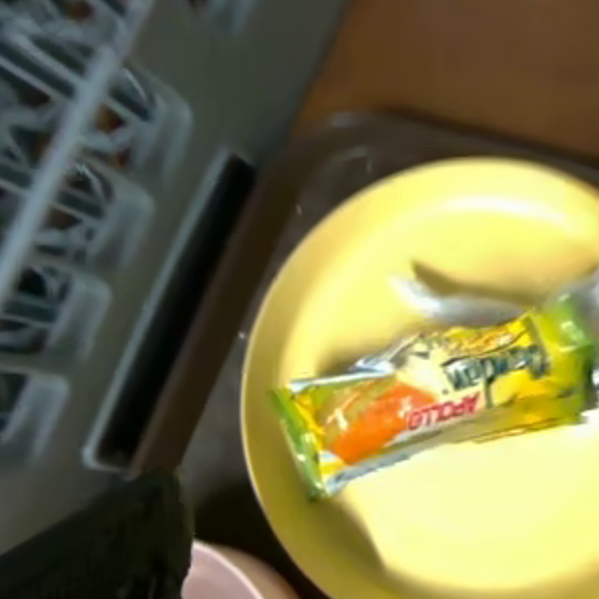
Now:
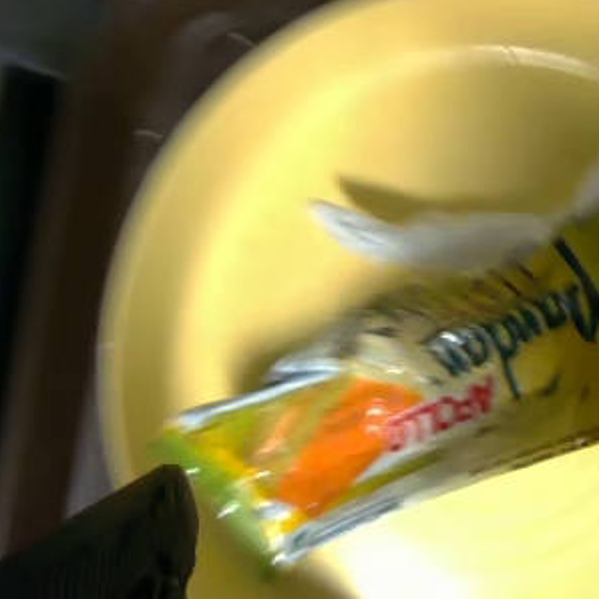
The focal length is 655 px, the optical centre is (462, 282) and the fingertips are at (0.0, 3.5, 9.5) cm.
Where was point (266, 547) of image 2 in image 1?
[318, 479]
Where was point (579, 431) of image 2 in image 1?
[519, 425]
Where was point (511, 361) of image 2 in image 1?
[491, 384]
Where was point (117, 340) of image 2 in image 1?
[255, 328]
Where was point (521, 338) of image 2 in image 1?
[499, 371]
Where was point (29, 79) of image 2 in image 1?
[240, 167]
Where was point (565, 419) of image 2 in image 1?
[513, 419]
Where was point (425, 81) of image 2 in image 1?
[475, 216]
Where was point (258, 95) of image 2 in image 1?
[376, 205]
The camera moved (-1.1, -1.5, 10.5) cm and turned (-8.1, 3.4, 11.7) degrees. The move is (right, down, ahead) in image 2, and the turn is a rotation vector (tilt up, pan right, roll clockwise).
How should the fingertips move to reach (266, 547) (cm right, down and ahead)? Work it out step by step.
In image 1: (318, 479)
Lens distortion: small
With the camera's turn undone = (318, 479) rotated by (8.1, -3.4, -11.7) degrees = (316, 412)
Shift in y = 412 - 547 = -135 px
Pixels from centre = 412 - 282 = 130 px
Depth = (focal length × move down - pixels from centre × move ahead) / shift = (655 × (-1.5) - 130 × 10.5) / (-135) = (-982.5 - 1365) / (-135) = -2347.5 / (-135) = 17.4 cm
Right of the camera = (x - centre x) × depth / focal length = (266 - 462) × 17.4 / 655 = -5.2 cm
Down from the camera = (y - centre y) × depth / focal length = (547 - 282) × 17.4 / 655 = 7.0 cm
From the fingertips = (right, down, depth) - fingertips = (-5.2, 7.0, 17.4) - (0.0, 3.5, 9.5) = (-5.2, 3.5, 7.9) cm
Between the fingers? no
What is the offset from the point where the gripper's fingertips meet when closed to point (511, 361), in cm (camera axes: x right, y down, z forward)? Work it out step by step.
In image 1: (491, 384)
Lens distortion: small
With the camera's turn undone = (491, 384) rotated by (8.1, -3.4, -11.7) degrees = (463, 287)
Shift in y = 287 - 361 = -74 px
Pixels from centre = 287 - 282 = 5 px
Depth = (focal length × move down - pixels from centre × move ahead) / shift = (655 × (-1.5) - 5 × 10.5) / (-74) = (-982.5 - 52.5) / (-74) = -1035 / (-74) = 14.0 cm
Right of the camera = (x - centre x) × depth / focal length = (511 - 462) × 14.0 / 655 = 1.0 cm
Down from the camera = (y - centre y) × depth / focal length = (361 - 282) × 14.0 / 655 = 1.7 cm
From the fingertips = (right, down, depth) - fingertips = (1.0, 1.7, 14.0) - (0.0, 3.5, 9.5) = (1.0, -1.8, 4.5) cm
Between the fingers? no
